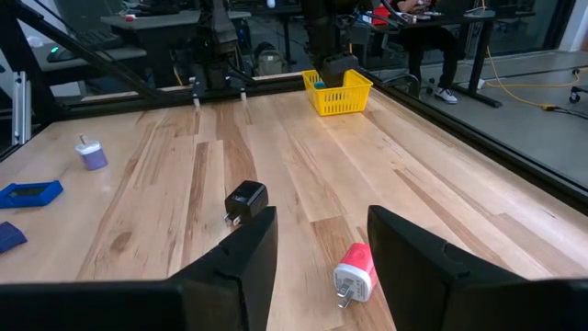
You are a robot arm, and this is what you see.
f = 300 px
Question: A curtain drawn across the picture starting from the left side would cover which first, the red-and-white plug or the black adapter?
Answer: the black adapter

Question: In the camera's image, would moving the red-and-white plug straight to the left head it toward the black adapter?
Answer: yes

